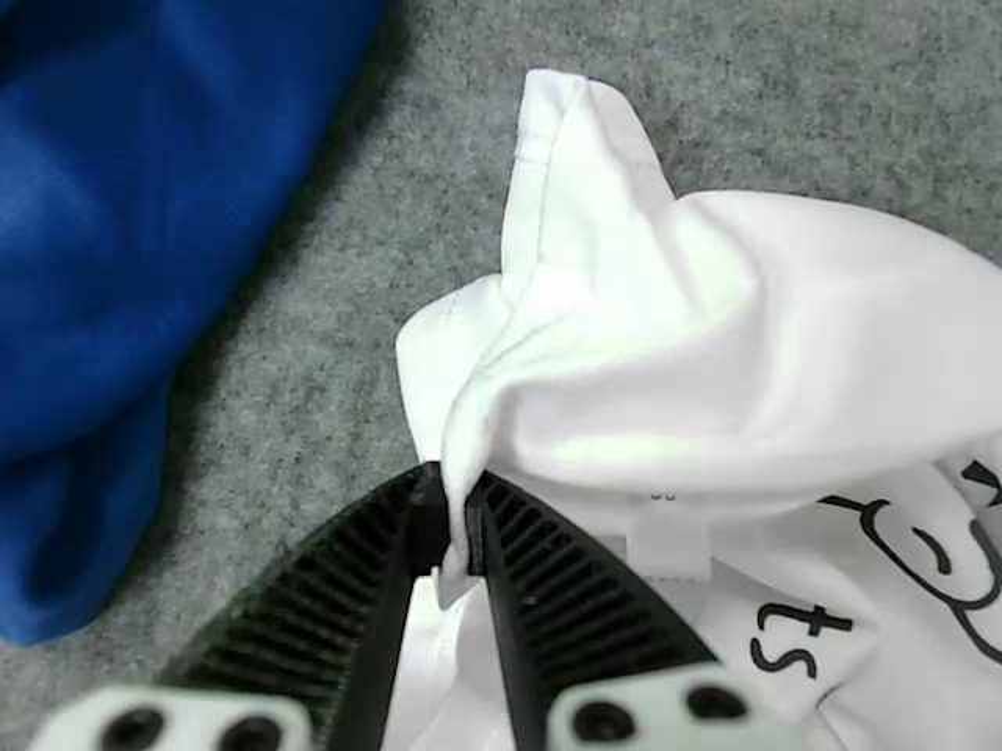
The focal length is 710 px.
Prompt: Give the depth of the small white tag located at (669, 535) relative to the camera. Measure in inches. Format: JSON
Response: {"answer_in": 5.6}

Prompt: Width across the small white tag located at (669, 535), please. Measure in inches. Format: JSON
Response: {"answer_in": 0.6}

